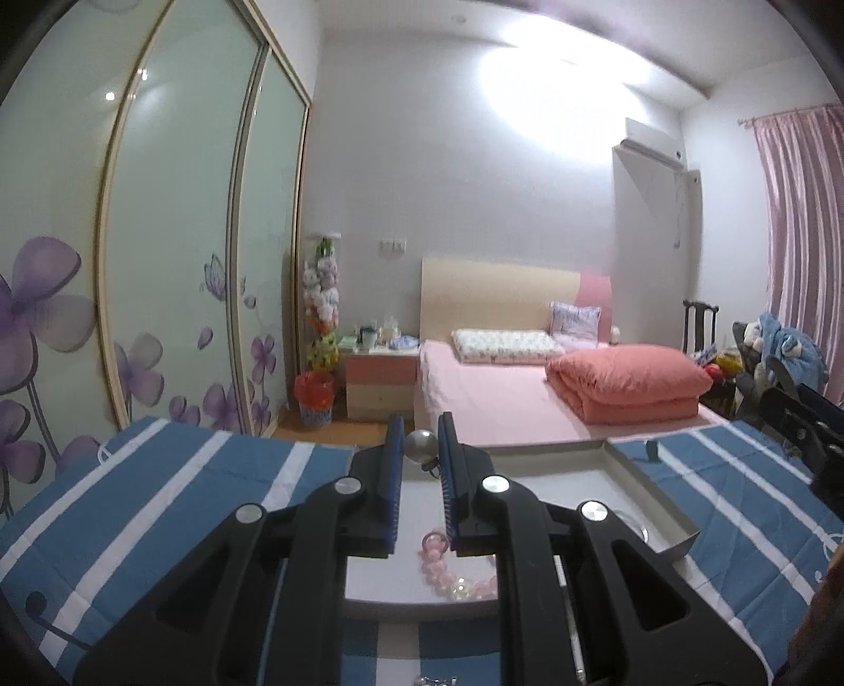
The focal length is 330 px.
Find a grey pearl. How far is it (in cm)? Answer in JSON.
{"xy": [420, 444], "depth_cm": 11.4}
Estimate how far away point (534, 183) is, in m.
2.054
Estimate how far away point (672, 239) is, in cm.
218.0
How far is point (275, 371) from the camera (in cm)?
182.5
